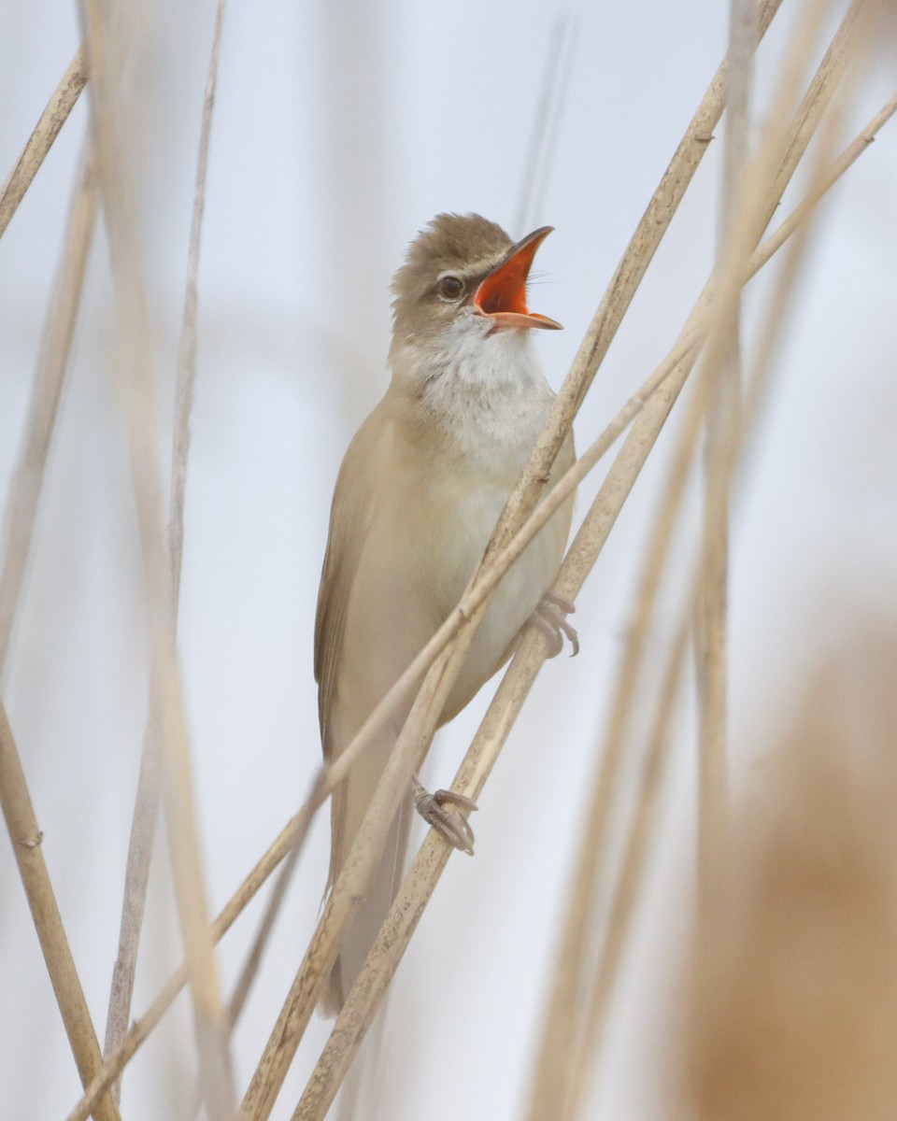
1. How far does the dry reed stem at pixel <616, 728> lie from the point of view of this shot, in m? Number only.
0.386
